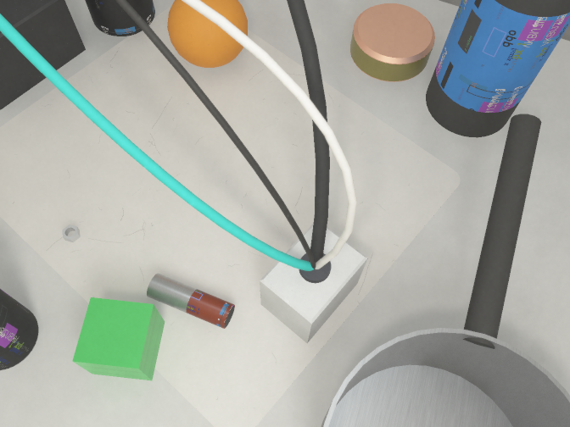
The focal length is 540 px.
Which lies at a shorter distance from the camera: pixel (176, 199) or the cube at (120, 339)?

Of the two, pixel (176, 199) and the cube at (120, 339), the one nearest the camera is the cube at (120, 339).

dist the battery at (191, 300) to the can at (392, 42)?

The distance from the battery at (191, 300) to the can at (392, 42) is 32.5 cm.

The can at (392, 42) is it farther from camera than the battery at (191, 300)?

Yep

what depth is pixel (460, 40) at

In this image, the depth of pixel (460, 40) is roughly 46.1 cm.

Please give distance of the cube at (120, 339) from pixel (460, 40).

A straight line from the cube at (120, 339) to pixel (460, 40) would be 36.7 cm long.

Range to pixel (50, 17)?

Along the camera's viewing axis, pixel (50, 17) is 51.7 cm out.

